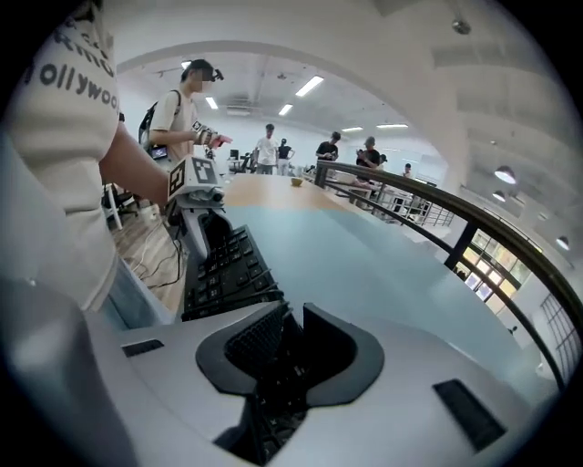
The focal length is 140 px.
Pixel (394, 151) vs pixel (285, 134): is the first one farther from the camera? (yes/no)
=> No.
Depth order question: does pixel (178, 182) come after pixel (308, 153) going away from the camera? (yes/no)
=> No.
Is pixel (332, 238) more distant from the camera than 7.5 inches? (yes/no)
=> Yes.
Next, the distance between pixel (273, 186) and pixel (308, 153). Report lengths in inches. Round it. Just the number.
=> 230
